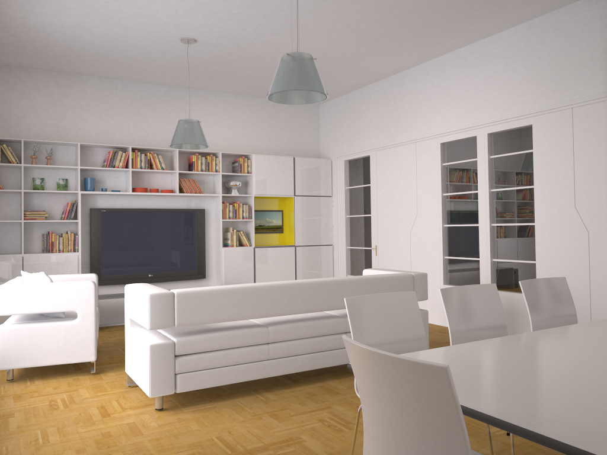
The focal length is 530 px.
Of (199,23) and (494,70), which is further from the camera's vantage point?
(494,70)

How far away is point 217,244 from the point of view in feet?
26.6

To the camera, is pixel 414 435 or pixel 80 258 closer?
pixel 414 435

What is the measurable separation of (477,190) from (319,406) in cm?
365

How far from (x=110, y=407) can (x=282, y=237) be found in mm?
5217

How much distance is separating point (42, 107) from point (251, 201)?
3222 millimetres

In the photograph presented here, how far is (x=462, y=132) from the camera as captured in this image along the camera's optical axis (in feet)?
21.3

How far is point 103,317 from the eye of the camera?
738 centimetres

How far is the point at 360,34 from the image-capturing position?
6.00 metres

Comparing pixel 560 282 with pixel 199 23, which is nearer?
pixel 560 282

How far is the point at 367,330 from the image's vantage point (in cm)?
270

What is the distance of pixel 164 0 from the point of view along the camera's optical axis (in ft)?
16.6

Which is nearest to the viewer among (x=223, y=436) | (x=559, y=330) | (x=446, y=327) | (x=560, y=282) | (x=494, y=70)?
(x=559, y=330)

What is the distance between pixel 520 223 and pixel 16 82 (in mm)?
6607

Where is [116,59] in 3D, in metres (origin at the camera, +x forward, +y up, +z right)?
(6.76, 2.02, -2.41)

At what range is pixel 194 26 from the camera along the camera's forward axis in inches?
225

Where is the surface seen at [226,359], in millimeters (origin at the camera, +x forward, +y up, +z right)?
(3942, -1072, -576)

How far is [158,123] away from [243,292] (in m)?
4.72

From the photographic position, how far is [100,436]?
10.8ft

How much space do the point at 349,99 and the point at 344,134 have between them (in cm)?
57

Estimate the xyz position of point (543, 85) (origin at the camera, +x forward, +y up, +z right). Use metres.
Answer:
(5.54, 1.38, 2.53)

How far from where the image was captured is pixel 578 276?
5.21 metres

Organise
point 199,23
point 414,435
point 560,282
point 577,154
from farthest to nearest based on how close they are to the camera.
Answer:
point 199,23 > point 577,154 > point 560,282 > point 414,435
